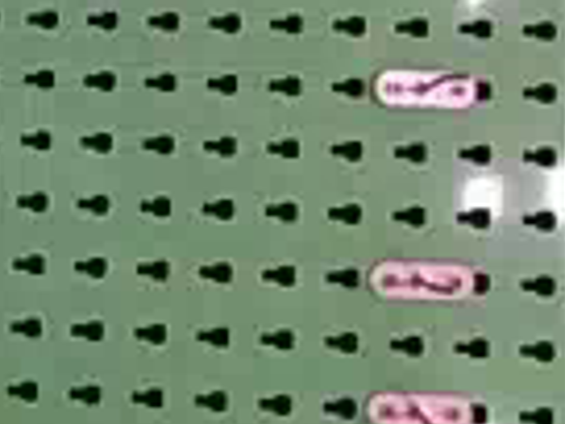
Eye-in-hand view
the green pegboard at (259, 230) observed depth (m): 0.738
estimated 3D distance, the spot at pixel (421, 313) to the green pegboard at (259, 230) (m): 0.145
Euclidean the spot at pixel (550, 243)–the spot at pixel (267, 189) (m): 0.229
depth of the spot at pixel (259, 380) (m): 0.737
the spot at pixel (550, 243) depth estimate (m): 0.741
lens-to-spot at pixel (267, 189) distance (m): 0.739
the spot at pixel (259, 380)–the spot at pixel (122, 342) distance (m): 0.115
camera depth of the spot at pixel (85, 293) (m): 0.736
